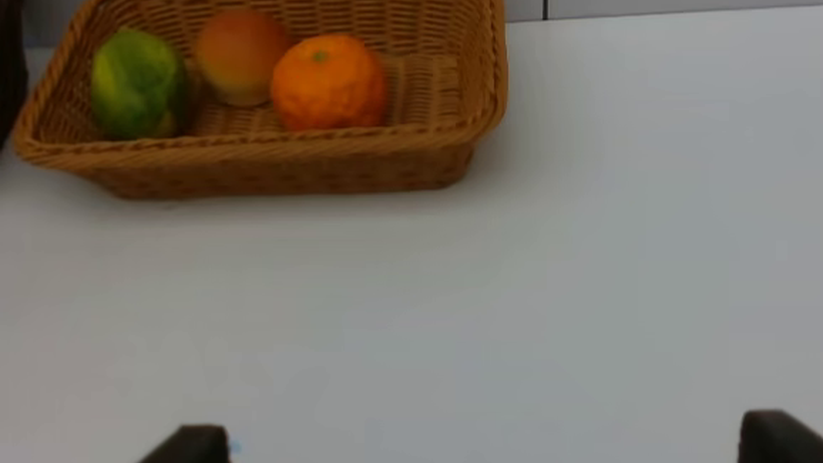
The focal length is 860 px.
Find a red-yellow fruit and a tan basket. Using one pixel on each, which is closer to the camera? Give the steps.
Red-yellow fruit: pixel (238, 54), depth: about 58.9 cm
Tan basket: pixel (284, 167), depth: about 52.3 cm
Compare the depths: 52.3 < 58.9
Closer to the camera: tan basket
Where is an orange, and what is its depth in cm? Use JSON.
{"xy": [329, 83], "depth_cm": 53.5}
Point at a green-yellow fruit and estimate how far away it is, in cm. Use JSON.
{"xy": [140, 83], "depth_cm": 54.0}
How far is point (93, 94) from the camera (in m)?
0.547
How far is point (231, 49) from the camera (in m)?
0.589
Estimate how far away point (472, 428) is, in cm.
42.8
